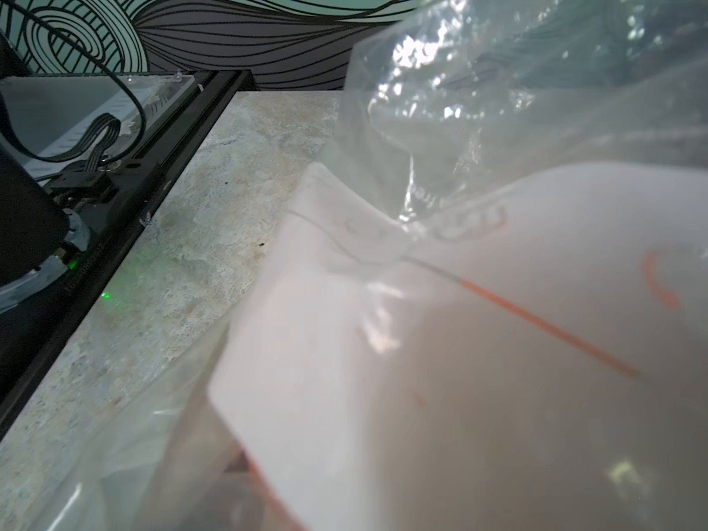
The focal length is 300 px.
> I'd like to know the distance between the surface at (134,247) and the surface at (124,374).
85mm
> What's the depth of the surface at (134,247) in this frame?
198mm
> Camera-to-surface at (145,210) range?
218mm
> Which is farther from the spot the photo was taken from, the surface at (251,147) or the surface at (94,394)?
the surface at (251,147)
> So how far is the surface at (53,483) from the surface at (145,210)?
153mm
> What's the distance to the surface at (124,374) from the camera position?
146mm
> What's the distance from my viewpoint to the surface at (53,483)?
120mm
> What's the distance between the surface at (94,394) and the surface at (251,147)?
205mm
